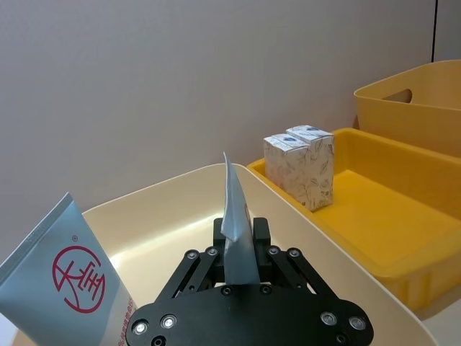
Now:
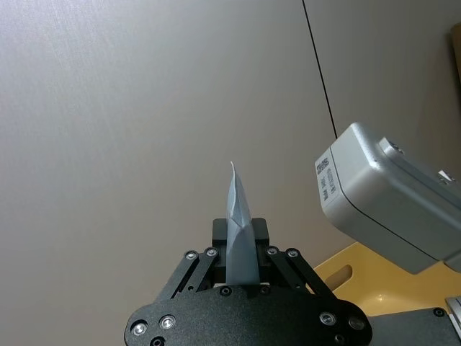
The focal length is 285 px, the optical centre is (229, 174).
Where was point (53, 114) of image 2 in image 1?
out of view
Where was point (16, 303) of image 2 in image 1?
[40, 56]
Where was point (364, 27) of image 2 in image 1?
out of view
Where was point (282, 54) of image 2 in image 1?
out of view
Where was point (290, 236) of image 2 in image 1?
[349, 39]
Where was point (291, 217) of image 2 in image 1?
[355, 13]
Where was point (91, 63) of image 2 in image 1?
out of view
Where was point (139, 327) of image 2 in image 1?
on the gripper
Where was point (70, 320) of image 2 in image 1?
[99, 88]
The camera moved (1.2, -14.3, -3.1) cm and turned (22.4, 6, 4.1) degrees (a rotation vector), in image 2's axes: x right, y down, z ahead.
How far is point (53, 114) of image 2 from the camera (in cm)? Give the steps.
Same point in image 1: out of view, so can't triangulate
Depth by eye: about 35.1 cm
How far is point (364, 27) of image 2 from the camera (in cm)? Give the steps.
Same point in image 1: out of view, so can't triangulate
Depth by eye: about 59.5 cm
